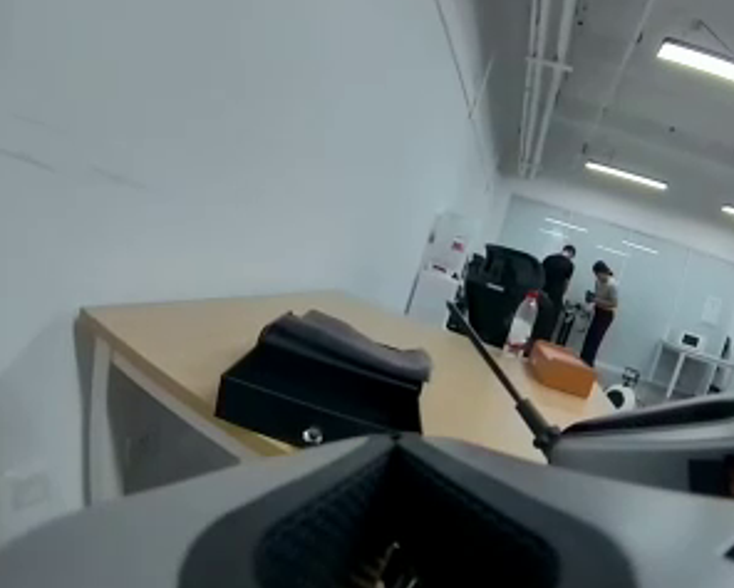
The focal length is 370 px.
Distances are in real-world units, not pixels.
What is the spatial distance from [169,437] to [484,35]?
2.82m

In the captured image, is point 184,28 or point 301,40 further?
point 301,40

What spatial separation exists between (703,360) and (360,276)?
5.12 m

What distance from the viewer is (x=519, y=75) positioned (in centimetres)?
314.2

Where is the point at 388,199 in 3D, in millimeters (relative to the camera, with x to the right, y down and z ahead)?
(93, -425, 1643)

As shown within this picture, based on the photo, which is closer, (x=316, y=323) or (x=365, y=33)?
(x=316, y=323)

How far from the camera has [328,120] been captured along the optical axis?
1025mm

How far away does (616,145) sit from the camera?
4098 millimetres

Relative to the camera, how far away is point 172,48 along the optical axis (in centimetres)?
52.4

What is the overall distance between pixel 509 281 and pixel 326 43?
50.49 inches

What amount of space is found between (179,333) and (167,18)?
0.53 metres

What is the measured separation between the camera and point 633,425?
129 mm

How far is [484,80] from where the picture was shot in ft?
8.33

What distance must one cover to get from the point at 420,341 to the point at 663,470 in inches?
36.38

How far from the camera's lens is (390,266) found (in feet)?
6.47

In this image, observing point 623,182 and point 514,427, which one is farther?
point 623,182

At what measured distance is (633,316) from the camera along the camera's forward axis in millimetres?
4200

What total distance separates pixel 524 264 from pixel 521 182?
11.016ft

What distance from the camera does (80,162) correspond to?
18.62 inches

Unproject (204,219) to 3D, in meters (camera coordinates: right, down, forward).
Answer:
(-0.345, -0.153, 0.750)

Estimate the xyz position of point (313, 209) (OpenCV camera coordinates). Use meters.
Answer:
(-0.165, -0.258, 1.122)

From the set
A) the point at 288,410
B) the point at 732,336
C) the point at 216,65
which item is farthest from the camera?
the point at 732,336

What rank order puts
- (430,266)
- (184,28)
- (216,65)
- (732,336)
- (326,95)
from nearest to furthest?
(184,28)
(216,65)
(326,95)
(430,266)
(732,336)
